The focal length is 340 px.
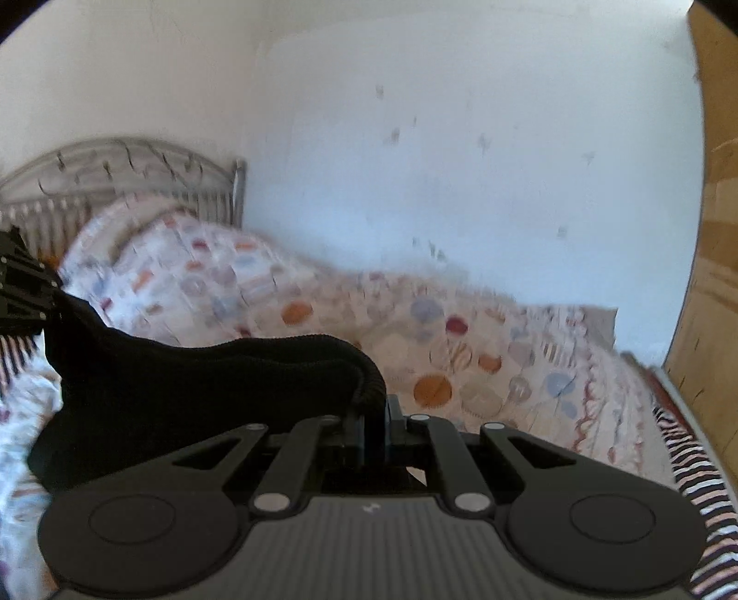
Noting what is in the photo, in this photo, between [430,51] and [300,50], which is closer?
[430,51]

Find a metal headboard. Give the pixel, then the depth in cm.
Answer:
[115, 170], 108.9 cm

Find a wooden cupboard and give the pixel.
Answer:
(711, 276)

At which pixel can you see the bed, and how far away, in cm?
[461, 360], 56.2 cm

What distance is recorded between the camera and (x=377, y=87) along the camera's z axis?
1320mm

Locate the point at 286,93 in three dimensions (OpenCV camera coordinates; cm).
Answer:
(-46.3, -124.5, 153.1)

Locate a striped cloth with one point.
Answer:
[692, 466]

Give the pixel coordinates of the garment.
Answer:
[184, 393]

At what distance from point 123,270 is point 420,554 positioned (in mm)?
916

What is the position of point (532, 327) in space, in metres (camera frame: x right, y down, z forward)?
(0.348, 0.013, 0.677)

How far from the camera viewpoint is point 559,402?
0.49 m

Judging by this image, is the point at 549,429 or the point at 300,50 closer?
the point at 549,429

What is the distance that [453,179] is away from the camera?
130.1 cm

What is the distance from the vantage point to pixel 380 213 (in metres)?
1.49

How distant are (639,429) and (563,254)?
0.92 metres

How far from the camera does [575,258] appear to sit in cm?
115.1

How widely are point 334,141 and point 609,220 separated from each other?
128.5 centimetres

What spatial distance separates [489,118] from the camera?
1.16m

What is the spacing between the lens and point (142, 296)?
0.62 metres

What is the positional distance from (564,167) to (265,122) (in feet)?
5.12

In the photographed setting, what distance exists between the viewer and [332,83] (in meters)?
1.41
